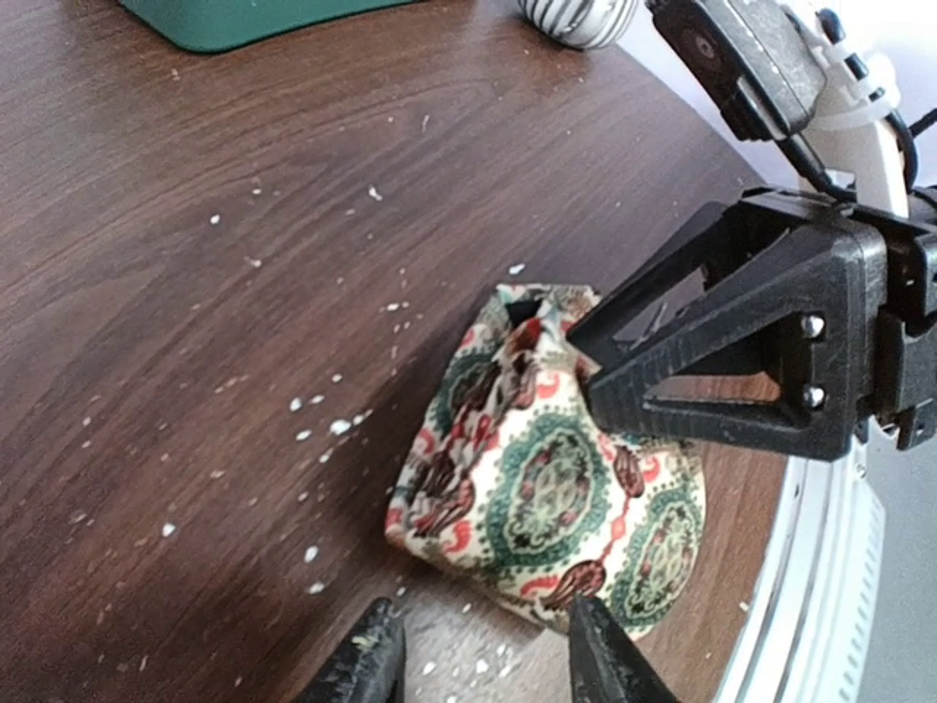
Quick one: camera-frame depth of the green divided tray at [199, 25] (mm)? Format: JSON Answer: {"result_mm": 170}
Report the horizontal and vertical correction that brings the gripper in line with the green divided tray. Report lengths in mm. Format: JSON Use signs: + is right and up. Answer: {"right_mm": -139, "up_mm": 162}
